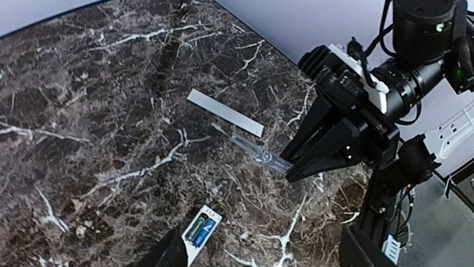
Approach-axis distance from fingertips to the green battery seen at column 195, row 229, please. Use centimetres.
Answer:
approximately 16.6 cm
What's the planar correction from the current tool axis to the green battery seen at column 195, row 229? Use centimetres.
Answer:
8.3 cm left, then 20.7 cm down
